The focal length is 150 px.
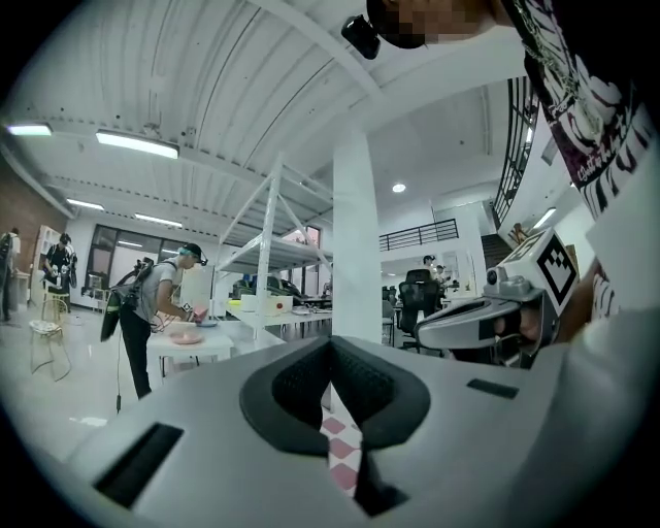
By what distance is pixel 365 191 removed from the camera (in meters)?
1.035

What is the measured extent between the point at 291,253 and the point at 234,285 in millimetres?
1200

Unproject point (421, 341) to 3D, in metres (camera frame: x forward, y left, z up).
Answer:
(0.139, -0.099, -0.085)

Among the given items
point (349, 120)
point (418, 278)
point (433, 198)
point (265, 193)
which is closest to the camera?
point (265, 193)

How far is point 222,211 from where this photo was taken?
3.192 meters

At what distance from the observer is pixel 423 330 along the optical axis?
0.137 meters

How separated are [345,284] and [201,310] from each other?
213.3cm

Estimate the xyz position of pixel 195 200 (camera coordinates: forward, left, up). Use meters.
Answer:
(2.617, 2.844, 1.314)

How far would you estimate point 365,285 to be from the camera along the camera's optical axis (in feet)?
2.874

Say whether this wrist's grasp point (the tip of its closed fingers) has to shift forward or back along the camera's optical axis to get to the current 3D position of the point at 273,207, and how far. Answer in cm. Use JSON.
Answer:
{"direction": "forward", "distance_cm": 65.4}

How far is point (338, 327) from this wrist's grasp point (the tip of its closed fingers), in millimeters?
836

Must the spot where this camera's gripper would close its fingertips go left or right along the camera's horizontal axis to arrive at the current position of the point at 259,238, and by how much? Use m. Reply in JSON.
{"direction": "left", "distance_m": 0.368}

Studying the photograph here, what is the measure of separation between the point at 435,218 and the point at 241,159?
22.365 ft

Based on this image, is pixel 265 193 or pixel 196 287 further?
pixel 196 287

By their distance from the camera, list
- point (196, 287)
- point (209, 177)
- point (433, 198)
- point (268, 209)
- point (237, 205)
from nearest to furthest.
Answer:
point (268, 209) → point (209, 177) → point (237, 205) → point (196, 287) → point (433, 198)

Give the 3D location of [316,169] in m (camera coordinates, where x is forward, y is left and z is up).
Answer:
(1.695, 0.140, 1.100)

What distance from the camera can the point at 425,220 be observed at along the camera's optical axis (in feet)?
18.782

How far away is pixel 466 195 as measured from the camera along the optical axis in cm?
469.6

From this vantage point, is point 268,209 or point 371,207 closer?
point 268,209

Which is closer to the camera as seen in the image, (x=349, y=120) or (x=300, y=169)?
(x=349, y=120)

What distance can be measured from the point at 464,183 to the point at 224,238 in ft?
25.839

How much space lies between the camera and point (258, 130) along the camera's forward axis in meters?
1.388

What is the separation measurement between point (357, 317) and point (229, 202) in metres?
3.424

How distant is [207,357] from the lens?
6.174 feet

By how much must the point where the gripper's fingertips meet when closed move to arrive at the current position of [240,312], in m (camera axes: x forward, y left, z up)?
(0.748, 0.543, -0.264)

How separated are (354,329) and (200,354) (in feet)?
3.376

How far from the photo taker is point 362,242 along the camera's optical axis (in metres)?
0.907
